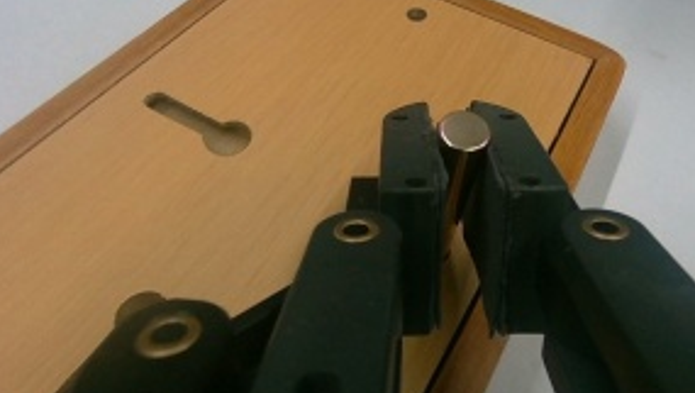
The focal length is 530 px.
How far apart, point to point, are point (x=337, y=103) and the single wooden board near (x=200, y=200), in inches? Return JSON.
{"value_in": 1.6}

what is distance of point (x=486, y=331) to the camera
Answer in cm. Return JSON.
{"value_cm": 10.3}

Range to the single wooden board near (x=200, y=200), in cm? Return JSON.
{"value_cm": 12.1}

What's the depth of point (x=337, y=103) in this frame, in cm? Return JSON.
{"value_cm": 13.6}

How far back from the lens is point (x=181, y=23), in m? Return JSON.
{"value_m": 0.154}

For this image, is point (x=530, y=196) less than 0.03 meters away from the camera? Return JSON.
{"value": false}

